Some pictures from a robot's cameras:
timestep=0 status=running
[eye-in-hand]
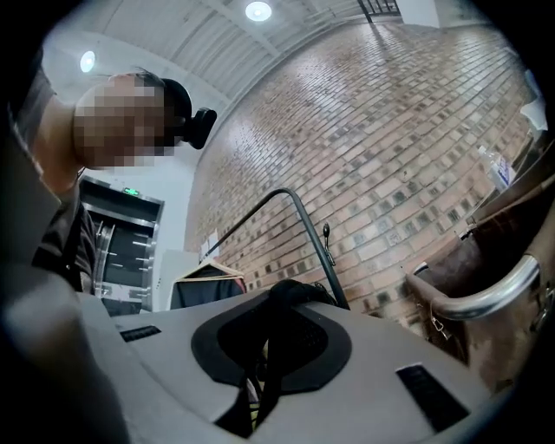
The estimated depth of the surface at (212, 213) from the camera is 1.50 metres.
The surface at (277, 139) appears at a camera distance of 1.03 metres.
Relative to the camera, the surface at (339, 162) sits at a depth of 0.61 metres.
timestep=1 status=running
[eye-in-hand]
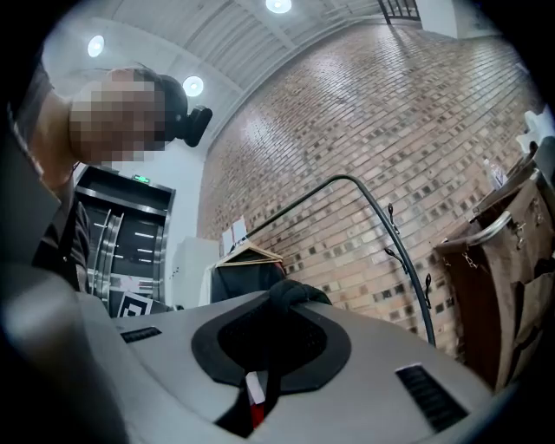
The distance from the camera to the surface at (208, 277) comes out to 0.72 metres.
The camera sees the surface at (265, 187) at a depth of 1.23 metres.
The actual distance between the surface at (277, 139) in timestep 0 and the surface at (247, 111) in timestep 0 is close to 1.60 metres.
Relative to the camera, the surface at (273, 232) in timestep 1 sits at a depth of 1.04 metres.
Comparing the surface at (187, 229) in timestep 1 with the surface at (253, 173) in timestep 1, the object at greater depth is the surface at (187, 229) in timestep 1.
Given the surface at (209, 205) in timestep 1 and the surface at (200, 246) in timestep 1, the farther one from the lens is the surface at (209, 205) in timestep 1.
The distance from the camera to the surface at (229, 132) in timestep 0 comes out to 2.16 metres.
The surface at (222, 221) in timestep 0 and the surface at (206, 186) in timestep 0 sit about 1.15 metres from each other.
